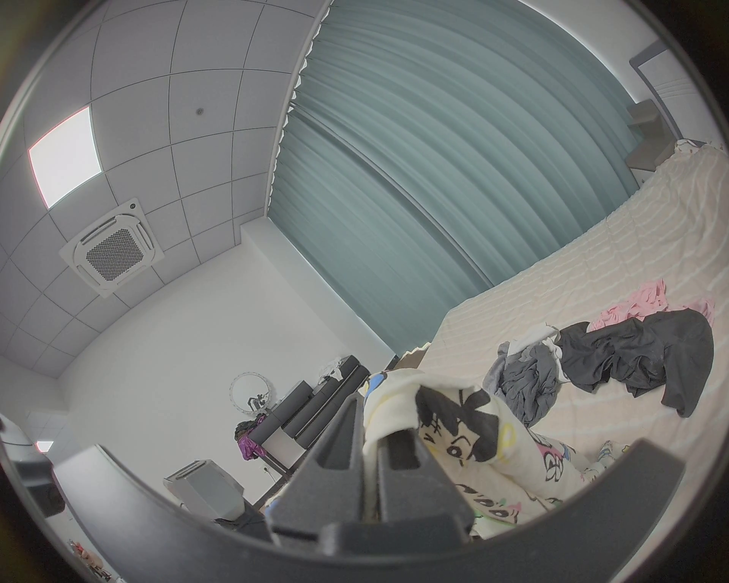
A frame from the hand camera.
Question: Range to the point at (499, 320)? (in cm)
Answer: It's roughly 83 centimetres from the lens.

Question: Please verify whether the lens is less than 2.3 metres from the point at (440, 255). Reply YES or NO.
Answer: YES.

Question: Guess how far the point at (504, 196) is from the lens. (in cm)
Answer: Around 102 centimetres.

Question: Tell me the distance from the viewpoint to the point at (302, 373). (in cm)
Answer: It's 235 centimetres away.

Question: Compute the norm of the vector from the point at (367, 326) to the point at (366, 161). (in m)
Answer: Just about 1.99 metres.

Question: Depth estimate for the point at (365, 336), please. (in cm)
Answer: Close to 259 centimetres.

